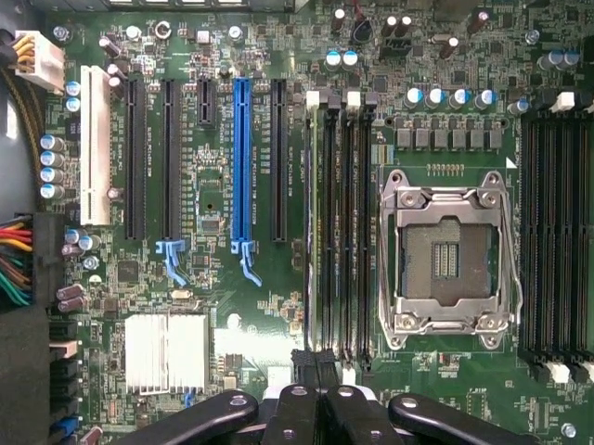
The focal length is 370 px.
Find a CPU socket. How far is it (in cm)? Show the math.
Position in the image: (446, 246)
Opposite edges: (450, 187), (450, 334)
Apparent size = 334 - 187 = 147 px
Actual size ~ 8.4 cm
Distance from the camera = focal length * actual size / apparent size = 370 * 8.4 / 147 = 21.1 cm
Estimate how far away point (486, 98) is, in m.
0.203
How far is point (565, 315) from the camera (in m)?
0.210
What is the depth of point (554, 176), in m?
0.211
